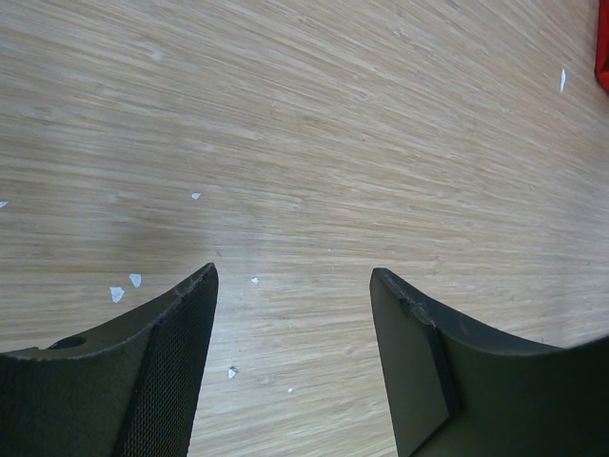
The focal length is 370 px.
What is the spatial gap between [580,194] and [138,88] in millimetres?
548

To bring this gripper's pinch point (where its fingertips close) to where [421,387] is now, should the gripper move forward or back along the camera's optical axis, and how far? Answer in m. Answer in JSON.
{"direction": "back", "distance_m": 0.058}

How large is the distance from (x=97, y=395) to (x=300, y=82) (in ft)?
0.70

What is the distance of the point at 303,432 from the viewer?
0.24 m

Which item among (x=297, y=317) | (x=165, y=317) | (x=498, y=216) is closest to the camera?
(x=165, y=317)

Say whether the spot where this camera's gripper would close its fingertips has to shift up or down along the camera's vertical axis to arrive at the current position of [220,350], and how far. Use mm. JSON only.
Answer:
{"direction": "down", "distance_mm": 49}

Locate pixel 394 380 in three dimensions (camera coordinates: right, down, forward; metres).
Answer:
(0.028, 0.046, 0.115)

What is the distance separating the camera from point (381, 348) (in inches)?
5.25

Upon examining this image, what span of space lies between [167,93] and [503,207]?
0.34 m

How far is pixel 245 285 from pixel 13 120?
0.431 ft

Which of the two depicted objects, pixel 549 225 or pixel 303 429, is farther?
pixel 549 225

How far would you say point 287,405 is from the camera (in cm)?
23.5

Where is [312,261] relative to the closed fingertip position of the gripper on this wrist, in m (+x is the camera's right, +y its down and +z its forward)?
(0.008, 0.002, 0.094)

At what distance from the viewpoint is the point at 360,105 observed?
26.2 centimetres

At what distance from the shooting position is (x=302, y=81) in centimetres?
23.4

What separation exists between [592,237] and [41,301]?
0.64 meters

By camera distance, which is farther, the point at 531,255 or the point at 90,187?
the point at 531,255

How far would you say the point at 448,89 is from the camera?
0.32 meters

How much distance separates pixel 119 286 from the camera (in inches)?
6.98

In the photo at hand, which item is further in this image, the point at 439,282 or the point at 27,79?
the point at 439,282

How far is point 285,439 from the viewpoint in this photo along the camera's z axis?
0.772 feet

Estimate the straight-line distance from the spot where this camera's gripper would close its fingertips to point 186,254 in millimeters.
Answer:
75

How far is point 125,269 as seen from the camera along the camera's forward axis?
0.586ft

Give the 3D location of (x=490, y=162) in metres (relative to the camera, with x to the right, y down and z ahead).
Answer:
(0.180, -0.066, 0.362)

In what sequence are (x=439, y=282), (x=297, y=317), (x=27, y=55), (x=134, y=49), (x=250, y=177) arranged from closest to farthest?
(x=27, y=55), (x=134, y=49), (x=250, y=177), (x=297, y=317), (x=439, y=282)

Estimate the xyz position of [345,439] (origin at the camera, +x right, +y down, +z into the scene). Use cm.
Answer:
(2.9, 14.9, 26.5)

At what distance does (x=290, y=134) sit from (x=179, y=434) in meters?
0.17
